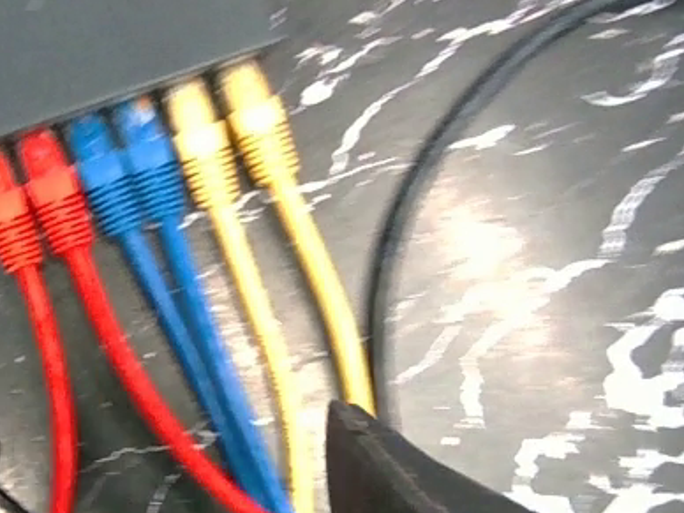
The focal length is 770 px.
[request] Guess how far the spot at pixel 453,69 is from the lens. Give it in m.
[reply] 0.255 m.
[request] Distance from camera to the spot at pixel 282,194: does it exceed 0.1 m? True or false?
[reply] True.
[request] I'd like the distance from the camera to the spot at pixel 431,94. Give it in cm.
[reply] 25.2 cm.
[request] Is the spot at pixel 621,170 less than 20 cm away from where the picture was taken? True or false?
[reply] False.
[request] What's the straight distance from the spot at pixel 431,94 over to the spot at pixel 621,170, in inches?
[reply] 2.6 in.
